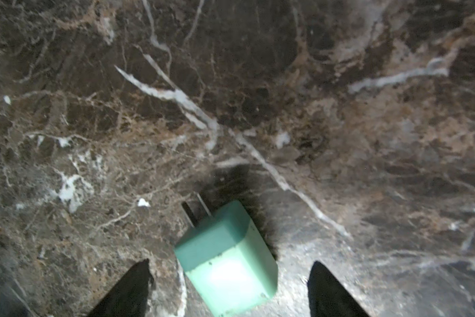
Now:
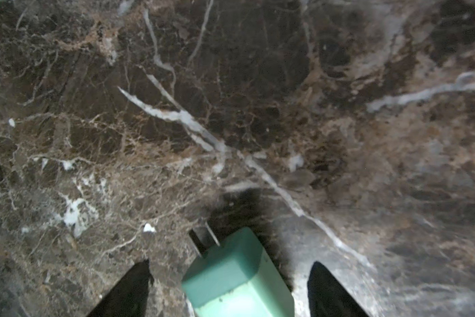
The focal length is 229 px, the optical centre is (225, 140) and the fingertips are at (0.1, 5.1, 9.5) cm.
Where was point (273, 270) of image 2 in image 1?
[260, 238]
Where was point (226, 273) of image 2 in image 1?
[216, 239]
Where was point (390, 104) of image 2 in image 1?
[369, 86]
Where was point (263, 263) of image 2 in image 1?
[250, 230]
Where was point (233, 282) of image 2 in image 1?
[222, 247]
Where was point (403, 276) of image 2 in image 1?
[376, 243]
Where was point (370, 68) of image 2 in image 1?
[352, 52]
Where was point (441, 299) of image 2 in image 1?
[408, 263]
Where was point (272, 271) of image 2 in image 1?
[258, 239]
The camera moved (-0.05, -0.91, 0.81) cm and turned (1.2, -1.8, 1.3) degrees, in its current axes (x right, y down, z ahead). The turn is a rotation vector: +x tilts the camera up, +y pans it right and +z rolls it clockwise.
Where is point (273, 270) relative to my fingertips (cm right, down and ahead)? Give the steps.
In image 1: (260, 238)
Lens distortion: small, but non-square pixels can throw off triangulation
Estimated depth ≈ 12.0 cm
Right of the camera ≈ 2.5 cm
Down from the camera ≈ 6.3 cm
Offset = (right, down, depth) − fingertips = (2.5, 6.3, 12.0) − (0.1, 5.1, 9.5) = (2.4, 1.2, 2.5) cm
If I closed now, would that point be between the fingertips? no
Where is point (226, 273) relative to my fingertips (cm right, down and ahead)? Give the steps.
In image 1: (216, 239)
Lens distortion: small
With the camera's turn undone = (216, 239) rotated by (-1.2, 1.8, -1.3) degrees = (225, 245)
Shift in y = 245 − 273 = -28 px
Pixels from centre = 245 − 140 = 105 px
Depth = (focal length × move down − pixels from centre × move ahead) ÷ shift = (229 × (-0.91) − 105 × 0.81) ÷ (-28) = (-208.39 − 85.05) ÷ (-28) = -293.44 ÷ (-28) = 10.5 cm
Right of the camera ≈ 0.0 cm
Down from the camera ≈ 5.7 cm
Offset = (right, down, depth) − fingertips = (0.0, 5.7, 10.5) − (0.1, 5.1, 9.5) = (-0.1, 0.6, 1.0) cm
If I closed now, would that point be between the fingertips? maybe
